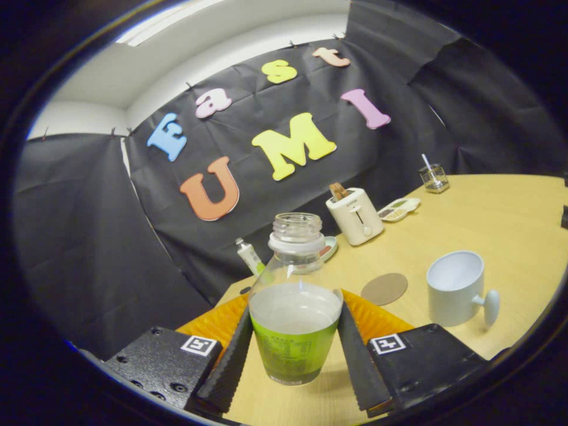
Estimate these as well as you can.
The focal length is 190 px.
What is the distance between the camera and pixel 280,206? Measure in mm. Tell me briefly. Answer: From the lens, pixel 280,206 is about 871 millimetres away.
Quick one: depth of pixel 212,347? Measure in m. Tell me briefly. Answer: The camera sees pixel 212,347 at a depth of 0.061 metres.
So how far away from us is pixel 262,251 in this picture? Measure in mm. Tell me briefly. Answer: The camera is separated from pixel 262,251 by 878 millimetres.
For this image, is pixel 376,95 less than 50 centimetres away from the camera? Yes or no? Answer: No
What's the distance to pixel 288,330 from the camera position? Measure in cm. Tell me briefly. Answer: Pixel 288,330 is at a depth of 9.1 centimetres.
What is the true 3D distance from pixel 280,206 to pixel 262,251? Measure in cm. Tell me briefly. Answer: A string stretched from pixel 280,206 to pixel 262,251 would measure 25.6 centimetres.
